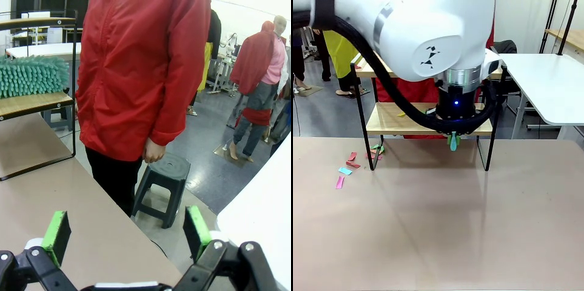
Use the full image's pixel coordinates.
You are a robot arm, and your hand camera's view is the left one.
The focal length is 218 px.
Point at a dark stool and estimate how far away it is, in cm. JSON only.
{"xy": [163, 181], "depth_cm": 126.2}
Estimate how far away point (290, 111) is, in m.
2.349
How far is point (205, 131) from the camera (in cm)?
265.9
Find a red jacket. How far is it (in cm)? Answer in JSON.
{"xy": [142, 78], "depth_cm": 55.7}
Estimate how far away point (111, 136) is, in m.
0.657
